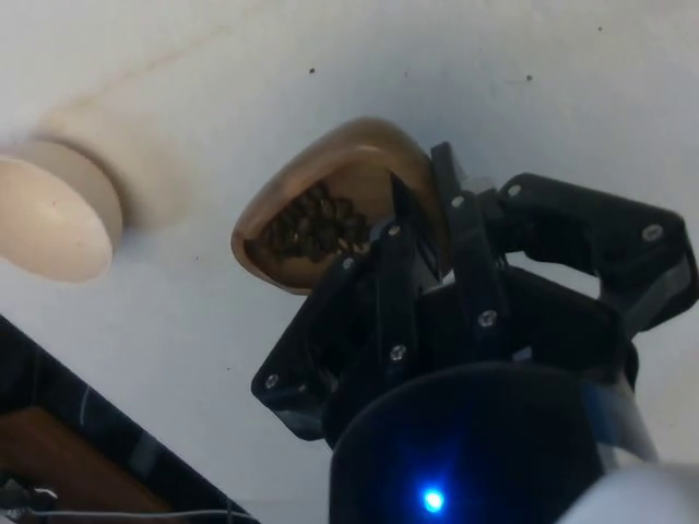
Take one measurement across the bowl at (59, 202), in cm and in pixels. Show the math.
Real span ≈ 11.0 cm
Opposite edges: (61, 144), (61, 281)
Span in the image = 281 - 144 = 137 px
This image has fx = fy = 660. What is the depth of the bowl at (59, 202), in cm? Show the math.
Depth = focal length × real span / span in the image = 660 × 11.0 / 137 = 53.0 cm
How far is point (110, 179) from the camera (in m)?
0.509
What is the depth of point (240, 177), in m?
0.477
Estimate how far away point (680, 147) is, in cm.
38.5
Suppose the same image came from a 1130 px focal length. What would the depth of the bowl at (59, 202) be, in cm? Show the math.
Depth = focal length × real span / span in the image = 1130 × 11.0 / 137 = 90.7 cm
